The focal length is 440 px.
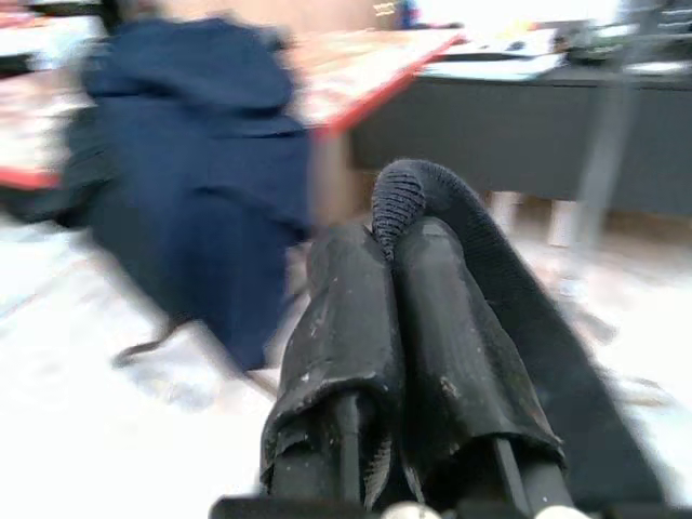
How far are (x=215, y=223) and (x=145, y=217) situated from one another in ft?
0.17

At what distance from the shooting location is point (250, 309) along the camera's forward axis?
15.07 inches

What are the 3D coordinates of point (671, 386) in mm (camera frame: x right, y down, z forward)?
(732, 292, 979)

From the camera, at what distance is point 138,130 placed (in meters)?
0.38

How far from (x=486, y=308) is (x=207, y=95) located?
1.331 ft

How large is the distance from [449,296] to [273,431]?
0.03 meters

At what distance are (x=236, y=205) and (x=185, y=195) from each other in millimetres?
41

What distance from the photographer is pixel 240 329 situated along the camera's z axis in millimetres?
385

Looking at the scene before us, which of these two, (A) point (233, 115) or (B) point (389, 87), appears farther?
(B) point (389, 87)

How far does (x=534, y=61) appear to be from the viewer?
126.9cm

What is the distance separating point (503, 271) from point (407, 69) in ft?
2.34

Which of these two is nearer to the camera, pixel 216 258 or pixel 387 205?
pixel 387 205

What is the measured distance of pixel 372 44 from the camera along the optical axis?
38.56 inches

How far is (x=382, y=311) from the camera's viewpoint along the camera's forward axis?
6.1 cm

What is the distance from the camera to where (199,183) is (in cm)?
35.5

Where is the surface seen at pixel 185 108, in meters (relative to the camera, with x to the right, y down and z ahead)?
(-0.144, -0.132, 0.392)

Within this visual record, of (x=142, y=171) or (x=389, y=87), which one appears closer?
(x=142, y=171)

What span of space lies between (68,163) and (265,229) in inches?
6.92

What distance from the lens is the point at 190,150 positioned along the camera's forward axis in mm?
371

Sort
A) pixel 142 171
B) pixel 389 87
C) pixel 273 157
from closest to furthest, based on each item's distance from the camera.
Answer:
pixel 142 171 → pixel 273 157 → pixel 389 87

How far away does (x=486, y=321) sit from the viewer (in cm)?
6.2

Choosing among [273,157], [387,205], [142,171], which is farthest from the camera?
[273,157]

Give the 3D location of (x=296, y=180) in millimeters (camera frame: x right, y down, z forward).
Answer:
(-49, -76, 437)
